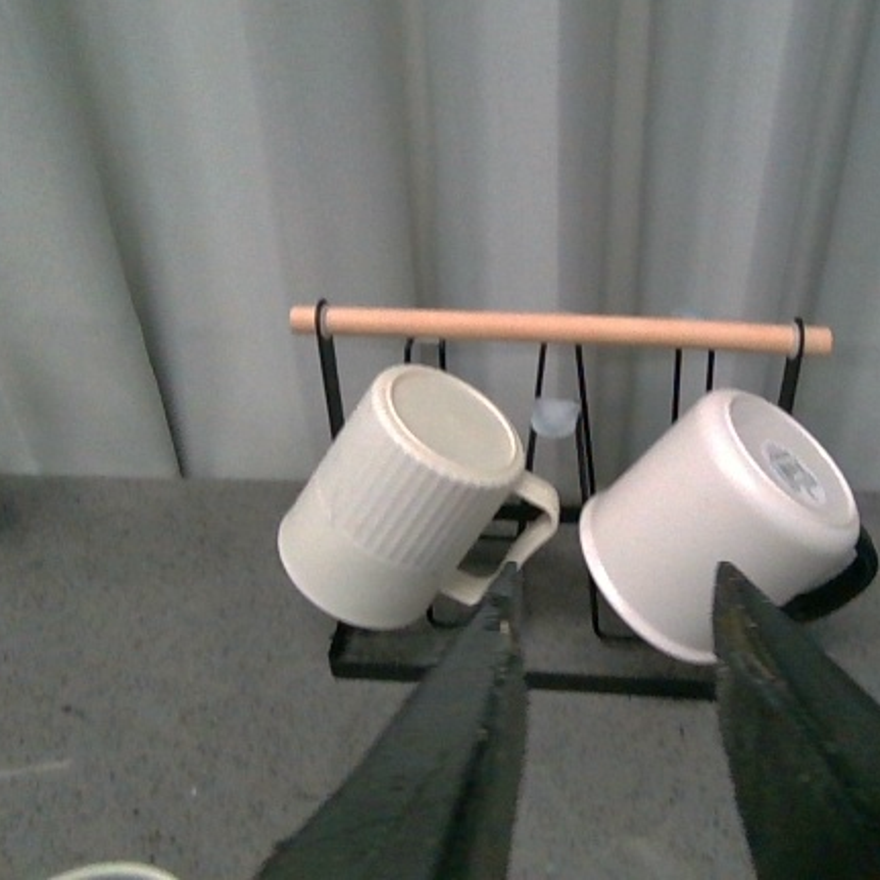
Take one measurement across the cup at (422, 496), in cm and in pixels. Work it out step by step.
Physical span ≈ 11.6 cm
Edges: (316, 603), (503, 417)
Span in the image = sqrt((503 - 316)^2 + (603 - 417)^2) = 264 px
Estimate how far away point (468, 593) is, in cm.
40.0
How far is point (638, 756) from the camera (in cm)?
38.2
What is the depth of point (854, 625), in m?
0.455
